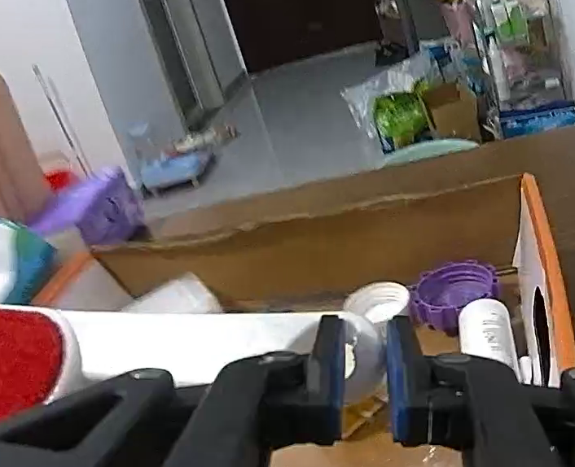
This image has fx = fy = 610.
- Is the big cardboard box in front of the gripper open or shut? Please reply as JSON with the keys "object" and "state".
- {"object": "cardboard box", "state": "open"}
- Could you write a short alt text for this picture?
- A black gripper reaches into an open cardboard box holding white and purple plastic items, with a cluttered room behind it.
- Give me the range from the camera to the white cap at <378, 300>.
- 37.0 centimetres
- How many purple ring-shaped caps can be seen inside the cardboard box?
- Just one
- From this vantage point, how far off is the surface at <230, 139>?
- 353.0 centimetres
